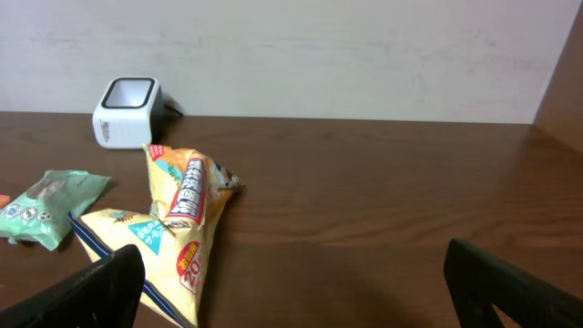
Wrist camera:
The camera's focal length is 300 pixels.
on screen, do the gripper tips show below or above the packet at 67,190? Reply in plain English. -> In the image, the gripper tips are below the packet at 67,190.
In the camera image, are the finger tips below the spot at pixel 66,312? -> No.
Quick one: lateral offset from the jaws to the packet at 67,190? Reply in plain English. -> Maybe 9.9 in left.
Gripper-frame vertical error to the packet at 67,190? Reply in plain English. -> It's 3.7 in down.
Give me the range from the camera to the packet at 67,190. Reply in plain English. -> Close to 13.0 in.
